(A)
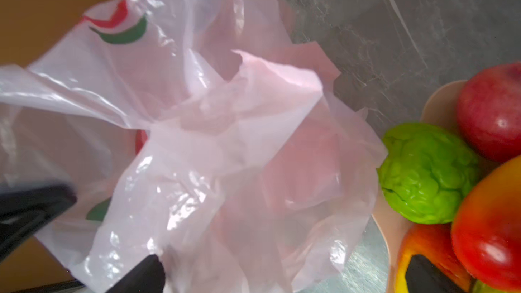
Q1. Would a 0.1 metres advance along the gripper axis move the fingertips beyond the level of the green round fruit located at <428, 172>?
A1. yes

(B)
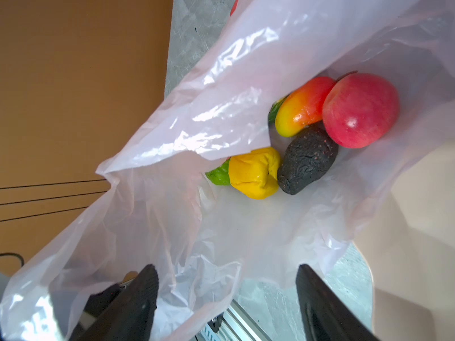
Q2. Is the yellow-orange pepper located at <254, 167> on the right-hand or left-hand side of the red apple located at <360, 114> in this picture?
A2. left

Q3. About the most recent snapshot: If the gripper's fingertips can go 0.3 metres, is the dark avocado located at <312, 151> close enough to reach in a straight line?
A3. yes

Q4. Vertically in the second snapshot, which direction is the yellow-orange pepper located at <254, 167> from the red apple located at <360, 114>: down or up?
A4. down

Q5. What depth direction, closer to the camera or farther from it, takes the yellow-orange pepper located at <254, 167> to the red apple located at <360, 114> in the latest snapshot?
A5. closer

